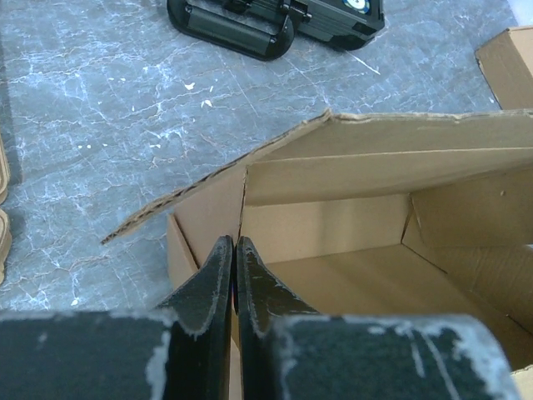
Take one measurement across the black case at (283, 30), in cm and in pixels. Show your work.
True span ≈ 22.2 cm
Edge pixels: (179, 30), (380, 30)
Span in the image = 380 − 179 = 201 px
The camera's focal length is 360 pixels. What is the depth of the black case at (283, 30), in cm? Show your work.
Distance from the camera = focal length × true span / span in the image = 360 × 22.2 / 201 = 39.8 cm
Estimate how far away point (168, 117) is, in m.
0.348
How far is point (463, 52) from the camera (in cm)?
53.5
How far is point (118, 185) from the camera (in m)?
0.315
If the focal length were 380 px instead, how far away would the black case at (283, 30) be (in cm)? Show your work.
Distance from the camera = focal length × true span / span in the image = 380 × 22.2 / 201 = 42.0 cm
